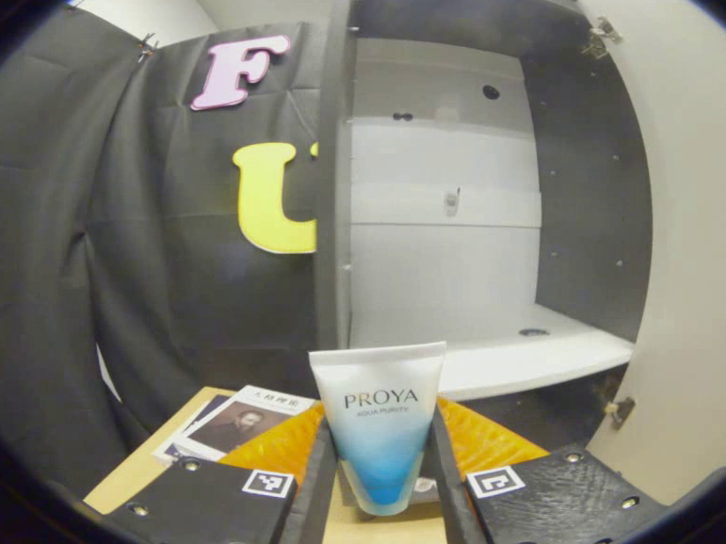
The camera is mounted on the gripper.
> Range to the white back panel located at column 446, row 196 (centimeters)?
51.3cm.
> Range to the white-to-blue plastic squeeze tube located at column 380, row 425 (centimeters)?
10.2cm.
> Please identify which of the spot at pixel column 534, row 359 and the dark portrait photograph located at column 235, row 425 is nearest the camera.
The spot at pixel column 534, row 359.
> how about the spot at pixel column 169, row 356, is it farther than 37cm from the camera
Yes.
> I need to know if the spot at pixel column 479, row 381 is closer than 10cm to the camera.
No.
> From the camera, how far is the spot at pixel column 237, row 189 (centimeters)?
69.8cm.
